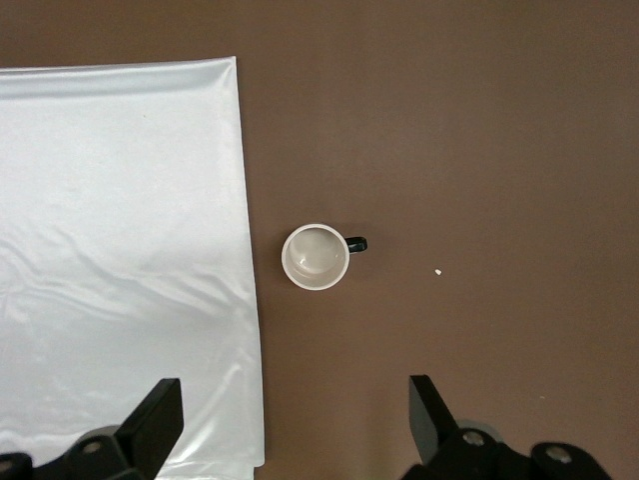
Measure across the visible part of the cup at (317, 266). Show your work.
Physical span ≈ 10.1 cm
Endpoints: (310, 289), (331, 228)
Span in pixels = sqrt((331 - 310)^2 + (289 - 228)^2) = 65 px
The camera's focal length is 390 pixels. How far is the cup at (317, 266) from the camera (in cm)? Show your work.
Distance from the camera = focal length * physical span / span in pixels = 390 * 10.1 / 65 = 60.6 cm
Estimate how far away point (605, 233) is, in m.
0.631
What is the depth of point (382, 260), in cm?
63.2
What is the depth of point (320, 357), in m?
0.652
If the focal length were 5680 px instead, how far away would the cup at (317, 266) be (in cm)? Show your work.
Distance from the camera = focal length * physical span / span in pixels = 5680 * 10.1 / 65 = 882.6 cm
